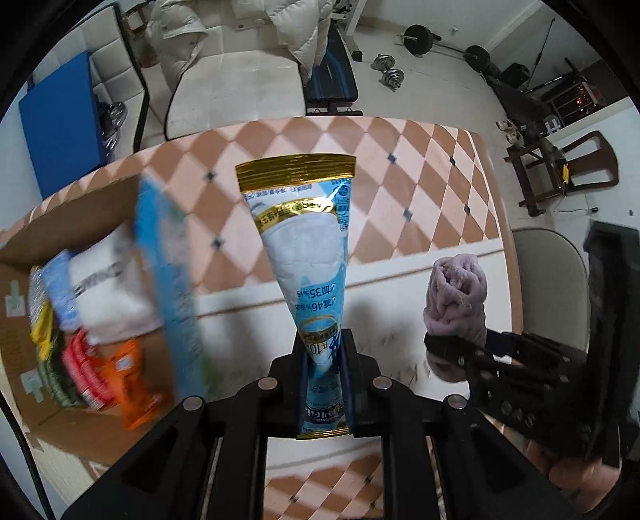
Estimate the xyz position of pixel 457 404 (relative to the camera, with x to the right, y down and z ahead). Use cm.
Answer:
(4.4, 4.3, 6.2)

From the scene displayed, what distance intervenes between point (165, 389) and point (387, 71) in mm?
1665

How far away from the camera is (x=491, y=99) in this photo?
55.75 inches

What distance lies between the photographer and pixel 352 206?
0.284 meters

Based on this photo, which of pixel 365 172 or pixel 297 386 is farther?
pixel 365 172

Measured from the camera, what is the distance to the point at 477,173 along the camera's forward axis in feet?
1.107

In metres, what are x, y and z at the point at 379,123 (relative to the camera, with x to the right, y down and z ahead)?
(0.080, -0.211, 0.299)

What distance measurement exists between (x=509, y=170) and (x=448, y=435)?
6.650 feet

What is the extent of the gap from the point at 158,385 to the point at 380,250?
31.4 cm

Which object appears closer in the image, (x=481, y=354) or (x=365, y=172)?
(x=481, y=354)

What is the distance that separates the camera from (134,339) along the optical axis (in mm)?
198

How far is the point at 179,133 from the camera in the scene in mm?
518

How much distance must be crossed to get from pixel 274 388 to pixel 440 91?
1.971 meters

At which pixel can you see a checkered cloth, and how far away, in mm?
(400, 179), 301 mm

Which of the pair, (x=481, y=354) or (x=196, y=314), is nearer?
(x=481, y=354)

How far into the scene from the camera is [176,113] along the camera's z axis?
50.7 centimetres

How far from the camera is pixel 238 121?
21.85 inches

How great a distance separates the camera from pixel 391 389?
2.90 inches

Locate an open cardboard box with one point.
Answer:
(60, 223)

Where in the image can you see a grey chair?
(552, 279)
